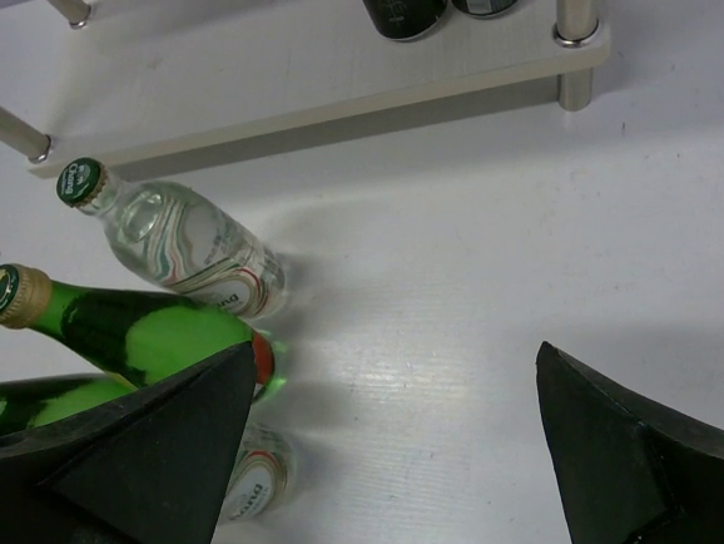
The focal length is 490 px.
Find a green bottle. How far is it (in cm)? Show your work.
Location: (140, 337)
Endpoints: (124, 384), (142, 293)
Span in the image = √((142 − 124)² + (384 − 293)²) = 93 px
Physical span ≈ 5.2 cm
Distance from the camera = focal length × physical span ÷ span in the image = 490 × 5.2 ÷ 93 = 27.4 cm
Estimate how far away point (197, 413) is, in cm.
11.1
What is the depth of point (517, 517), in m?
0.295
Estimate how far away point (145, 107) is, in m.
0.417
